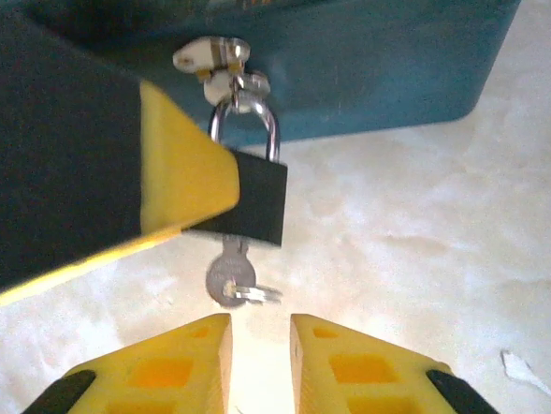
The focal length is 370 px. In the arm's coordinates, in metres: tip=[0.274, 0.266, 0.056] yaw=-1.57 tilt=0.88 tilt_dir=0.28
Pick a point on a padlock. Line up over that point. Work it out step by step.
Padlock: pixel (261, 199)
Spot straight below the gripper: (300, 334)
Gap right in the picture ~ -0.002 m
Gap up in the picture ~ 0.038 m
Picture right, in the arm's axes = (cos(yaw), sin(yaw)) = (cos(-1.57), sin(-1.57)) = (0.001, -1.000)
Picture up, in the arm's axes = (-sin(yaw), cos(yaw)) = (1.000, 0.001)
Move = gap right * picture right + gap up * picture up = -0.002 * (0.001, -1.000) + 0.038 * (1.000, 0.001) = (0.038, 0.002) m
New position = tip + move = (0.274, 0.266) + (0.038, 0.002) = (0.312, 0.268) m
Distance to move = sqrt(0.038**2 + 0.002**2) = 0.038 m
Already lined up (within 0.02 m)? 0.038 >= 0.02, so no
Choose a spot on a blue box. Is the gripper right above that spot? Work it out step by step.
Blue box: pixel (381, 58)
Spot straight below the gripper: (300, 334)
Gap right in the picture ~ 0.038 m
Gap up in the picture ~ 0.074 m
Picture right, in the arm's axes = (cos(yaw), sin(yaw)) = (cos(-1.57), sin(-1.57)) = (0.001, -1.000)
Picture up, in the arm's axes = (-sin(yaw), cos(yaw)) = (1.000, 0.001)
Move = gap right * picture right + gap up * picture up = 0.038 * (0.001, -1.000) + 0.074 * (1.000, 0.001) = (0.074, -0.038) m
New position = tip + move = (0.274, 0.266) + (0.074, -0.038) = (0.348, 0.228) m
Distance to move = sqrt(0.074**2 + (-0.038)**2) = 0.083 m
Lined up (within 0.02 m)? 0.083 >= 0.02, so no
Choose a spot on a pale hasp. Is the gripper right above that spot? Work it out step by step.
Pale hasp: pixel (210, 55)
Spot straight below the gripper: (300, 334)
Gap right in the picture ~ -0.009 m
Gap up in the picture ~ 0.075 m
Picture right, in the arm's axes = (cos(yaw), sin(yaw)) = (cos(-1.57), sin(-1.57)) = (0.001, -1.000)
Picture up, in the arm's axes = (-sin(yaw), cos(yaw)) = (1.000, 0.001)
Move = gap right * picture right + gap up * picture up = -0.009 * (0.001, -1.000) + 0.075 * (1.000, 0.001) = (0.075, 0.009) m
New position = tip + move = (0.274, 0.266) + (0.075, 0.009) = (0.349, 0.275) m
Distance to move = sqrt(0.075**2 + 0.009**2) = 0.076 m
Lined up (within 0.02 m)? 0.076 >= 0.02, so no
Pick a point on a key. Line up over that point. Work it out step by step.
Key: pixel (230, 275)
Spot straight below the gripper: (300, 334)
Gap right in the picture ~ -0.012 m
Gap up in the picture ~ 0.016 m
Picture right, in the arm's axes = (cos(yaw), sin(yaw)) = (cos(-1.57), sin(-1.57)) = (0.001, -1.000)
Picture up, in the arm's axes = (-sin(yaw), cos(yaw)) = (1.000, 0.001)
Move = gap right * picture right + gap up * picture up = -0.012 * (0.001, -1.000) + 0.016 * (1.000, 0.001) = (0.016, 0.012) m
New position = tip + move = (0.274, 0.266) + (0.016, 0.012) = (0.290, 0.278) m
Distance to move = sqrt(0.016**2 + 0.012**2) = 0.02000 m
Already lined up (within 0.02 m)? 0.02000 >= 0.02, so no
